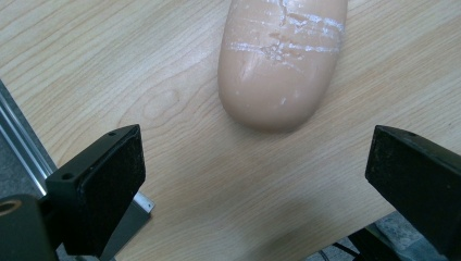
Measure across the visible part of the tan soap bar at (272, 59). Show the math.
Actual span ≈ 5.6 cm
Endpoints: (220, 52), (332, 69)
Span in pixels = √((332 - 220)² + (69 - 52)²) = 113 px
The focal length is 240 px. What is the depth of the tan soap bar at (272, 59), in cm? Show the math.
Depth = focal length × actual span / span in pixels = 240 × 5.6 / 113 = 11.9 cm
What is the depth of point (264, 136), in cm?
14.1
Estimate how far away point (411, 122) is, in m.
0.134
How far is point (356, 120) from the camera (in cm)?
13.6
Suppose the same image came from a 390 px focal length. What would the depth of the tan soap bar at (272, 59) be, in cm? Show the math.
Depth = focal length × actual span / span in pixels = 390 × 5.6 / 113 = 19.3 cm
